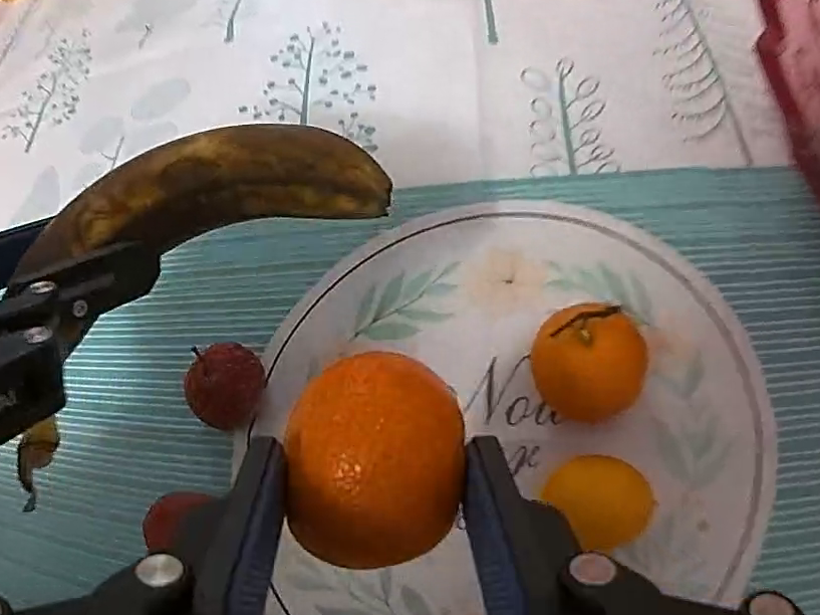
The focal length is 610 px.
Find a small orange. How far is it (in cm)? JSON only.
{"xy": [590, 356], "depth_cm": 18.1}
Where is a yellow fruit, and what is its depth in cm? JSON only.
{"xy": [607, 501], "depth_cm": 16.7}
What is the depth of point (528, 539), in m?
0.086
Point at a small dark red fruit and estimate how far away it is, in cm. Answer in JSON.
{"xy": [222, 388], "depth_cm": 22.3}
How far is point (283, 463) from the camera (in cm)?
11.2
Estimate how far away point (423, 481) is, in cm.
10.6
